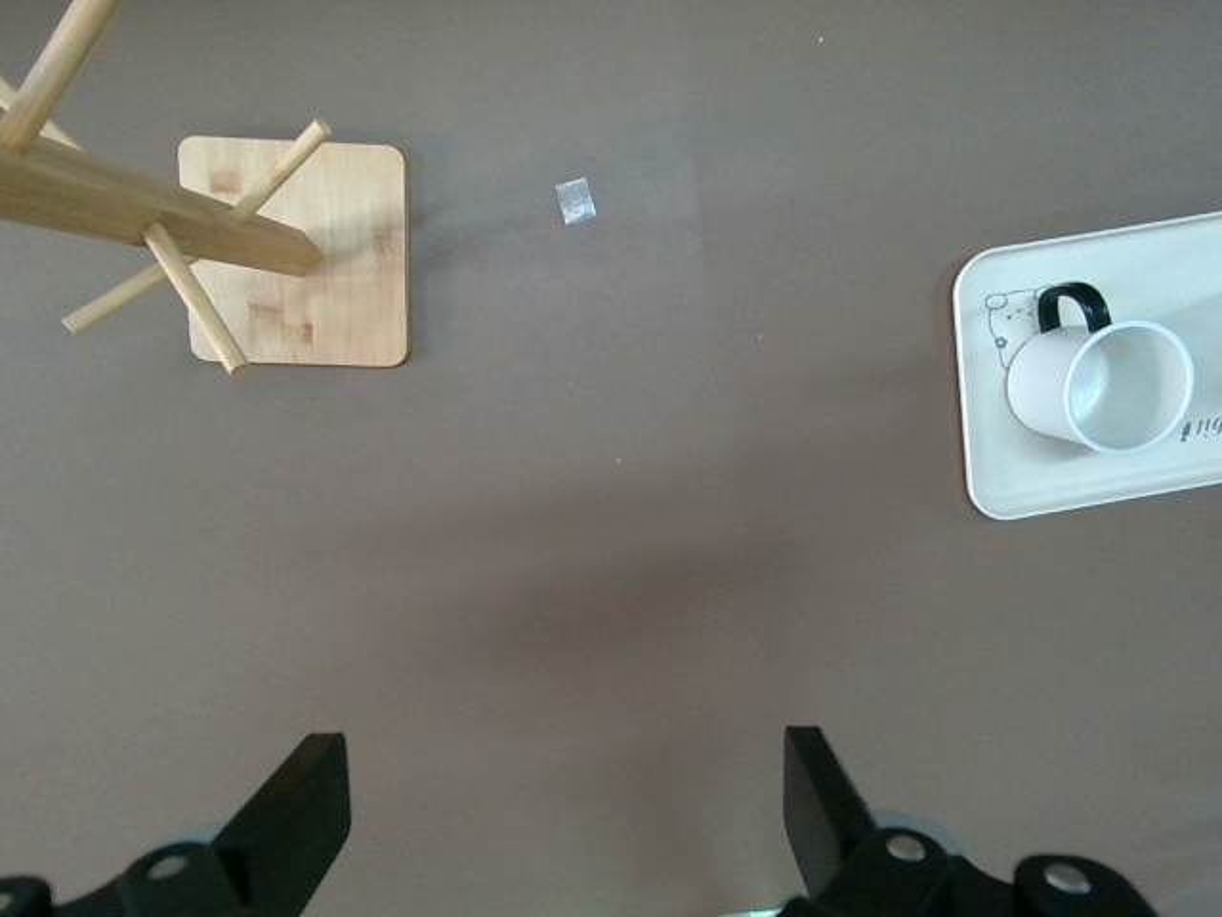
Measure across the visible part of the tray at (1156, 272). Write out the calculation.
True size ≈ 21.9 cm
Edge pixels: (1085, 235), (1105, 501)
Size in the image = sqrt((1105 - 1085)^2 + (501 - 235)^2) = 267 px
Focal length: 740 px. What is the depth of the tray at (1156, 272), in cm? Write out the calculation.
Depth = focal length * true size / size in the image = 740 * 21.9 / 267 = 60.7 cm
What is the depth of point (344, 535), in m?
0.588
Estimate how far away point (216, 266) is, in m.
0.543
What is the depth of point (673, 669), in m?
0.623
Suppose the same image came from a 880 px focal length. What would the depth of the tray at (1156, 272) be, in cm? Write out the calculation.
Depth = focal length * true size / size in the image = 880 * 21.9 / 267 = 72.2 cm
